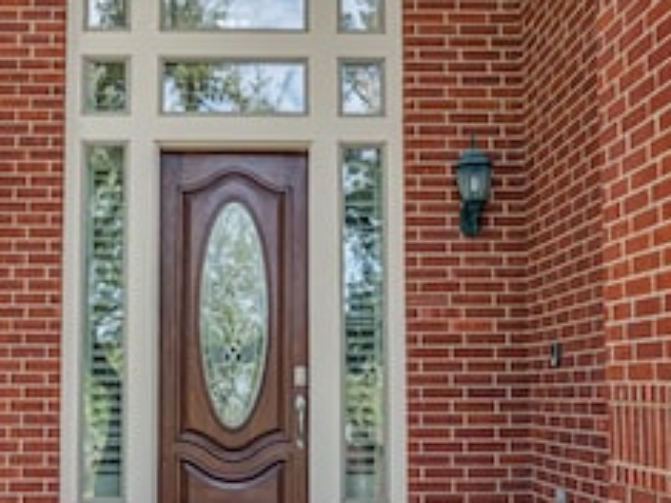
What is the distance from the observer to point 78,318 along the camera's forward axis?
16.1ft

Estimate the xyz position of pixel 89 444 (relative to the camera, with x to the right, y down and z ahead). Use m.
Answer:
(-1.30, 1.01, 4.86)

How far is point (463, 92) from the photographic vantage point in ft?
17.3

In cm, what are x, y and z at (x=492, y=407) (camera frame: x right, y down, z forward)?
(80, 82, 509)

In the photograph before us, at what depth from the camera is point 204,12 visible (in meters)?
5.25

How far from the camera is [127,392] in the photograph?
4.85m

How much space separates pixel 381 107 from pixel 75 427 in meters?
2.33

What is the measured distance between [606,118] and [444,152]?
5.66 feet

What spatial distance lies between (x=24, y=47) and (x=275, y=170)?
4.84 ft

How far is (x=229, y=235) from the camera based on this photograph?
5114 mm

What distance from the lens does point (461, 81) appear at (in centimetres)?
527

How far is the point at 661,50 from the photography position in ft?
10.2

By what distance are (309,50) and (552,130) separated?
133 centimetres

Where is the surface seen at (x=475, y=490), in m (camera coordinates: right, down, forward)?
(0.71, 1.24, 5.00)

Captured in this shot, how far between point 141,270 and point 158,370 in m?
0.53

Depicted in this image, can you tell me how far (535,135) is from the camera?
5088mm

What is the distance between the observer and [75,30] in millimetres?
5083

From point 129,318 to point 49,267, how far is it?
49cm
